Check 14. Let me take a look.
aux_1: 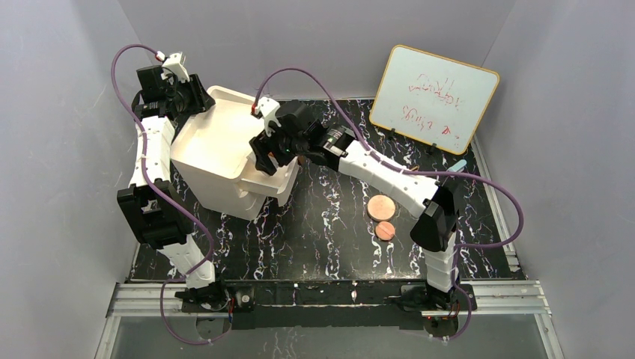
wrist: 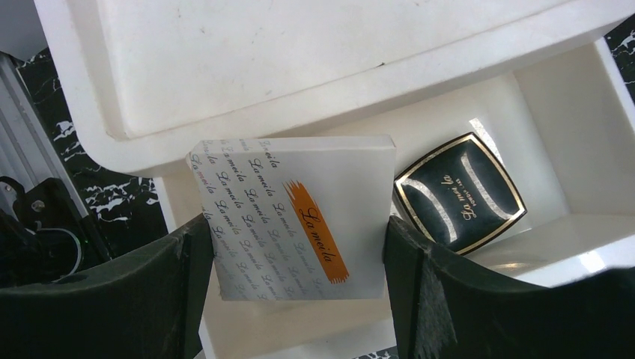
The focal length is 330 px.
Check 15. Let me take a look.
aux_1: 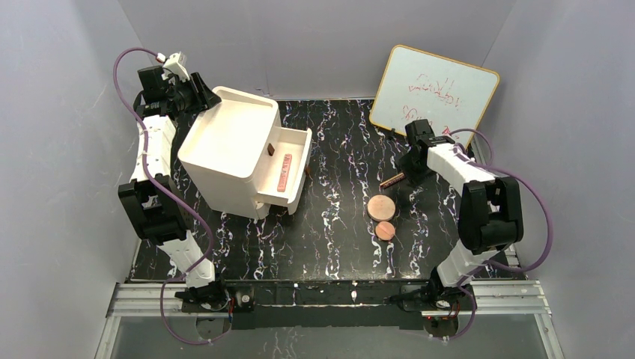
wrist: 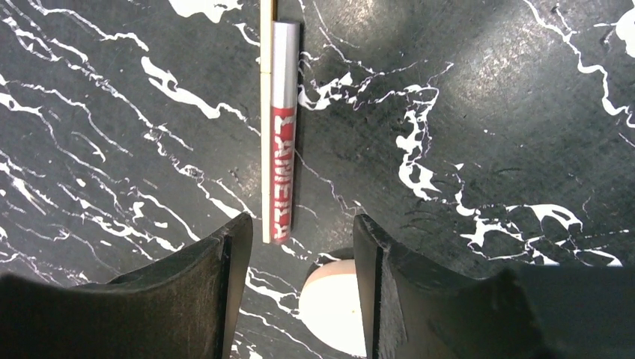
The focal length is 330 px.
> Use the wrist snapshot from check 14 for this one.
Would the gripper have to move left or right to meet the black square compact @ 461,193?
I'd say right.
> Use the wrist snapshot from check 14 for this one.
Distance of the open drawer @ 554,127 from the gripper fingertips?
My estimate: 0.17 metres.
